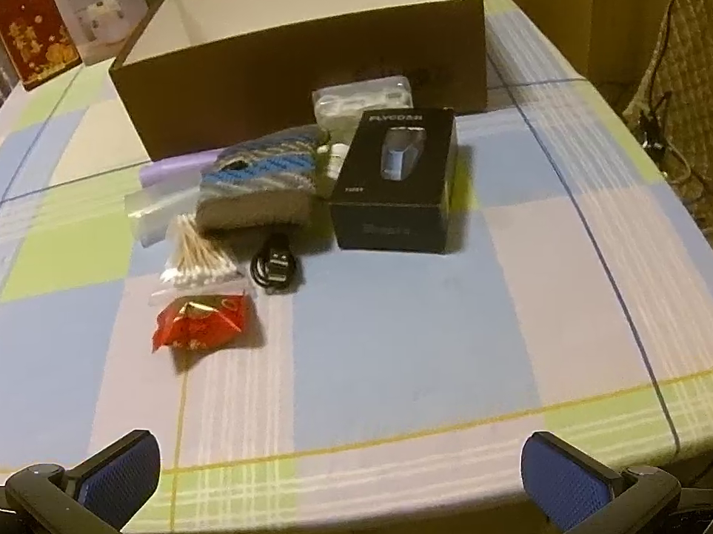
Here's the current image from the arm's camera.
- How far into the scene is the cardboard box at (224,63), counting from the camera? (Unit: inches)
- 17.8 in.
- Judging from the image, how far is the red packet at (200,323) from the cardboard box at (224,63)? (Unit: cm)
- 24.2 cm.
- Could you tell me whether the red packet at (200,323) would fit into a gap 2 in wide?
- Yes.
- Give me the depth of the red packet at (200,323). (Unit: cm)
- 36.7 cm.
